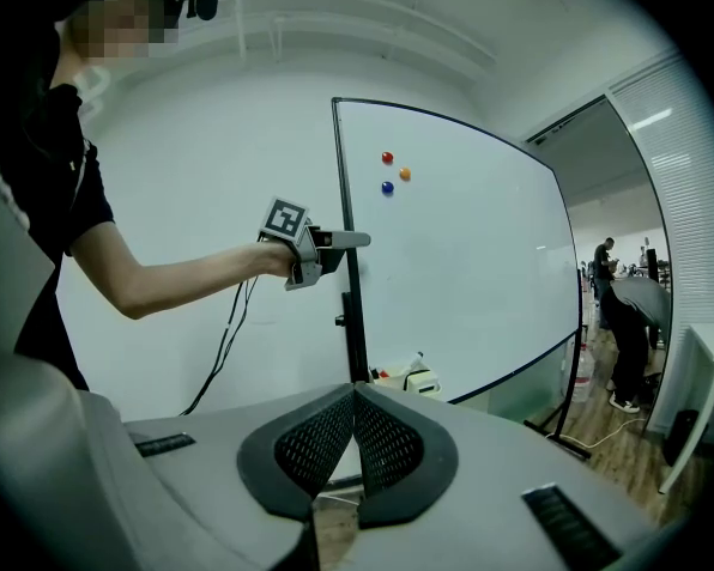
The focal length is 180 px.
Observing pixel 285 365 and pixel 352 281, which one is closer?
pixel 352 281

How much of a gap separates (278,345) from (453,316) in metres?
0.649

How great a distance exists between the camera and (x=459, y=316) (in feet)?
1.309

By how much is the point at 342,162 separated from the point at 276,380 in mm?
807

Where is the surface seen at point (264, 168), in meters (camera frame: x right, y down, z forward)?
(-0.443, -0.570, 0.735)

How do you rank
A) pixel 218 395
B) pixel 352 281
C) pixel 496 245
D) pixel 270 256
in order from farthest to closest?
1. pixel 218 395
2. pixel 496 245
3. pixel 352 281
4. pixel 270 256

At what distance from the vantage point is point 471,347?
39.9 centimetres

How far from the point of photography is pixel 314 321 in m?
0.731

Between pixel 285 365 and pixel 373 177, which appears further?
pixel 285 365

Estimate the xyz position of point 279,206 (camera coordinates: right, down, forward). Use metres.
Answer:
(-0.123, -0.127, 0.265)

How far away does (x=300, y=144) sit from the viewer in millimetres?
784

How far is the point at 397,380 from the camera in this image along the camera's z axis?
308 millimetres

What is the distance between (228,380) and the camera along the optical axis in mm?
624

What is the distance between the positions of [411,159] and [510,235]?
1.254 feet

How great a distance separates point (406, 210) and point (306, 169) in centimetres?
65.6

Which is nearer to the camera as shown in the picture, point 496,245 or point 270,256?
point 270,256

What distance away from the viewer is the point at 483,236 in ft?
1.426

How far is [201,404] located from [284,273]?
33.79 inches

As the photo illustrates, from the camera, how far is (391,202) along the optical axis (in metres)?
0.386

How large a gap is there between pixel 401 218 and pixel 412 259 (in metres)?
0.095

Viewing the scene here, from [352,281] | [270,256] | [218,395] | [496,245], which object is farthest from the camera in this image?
[218,395]

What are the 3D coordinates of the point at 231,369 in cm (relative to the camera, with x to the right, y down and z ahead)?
(-53.3, 35.3, 63.3)

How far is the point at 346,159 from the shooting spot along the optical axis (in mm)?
372
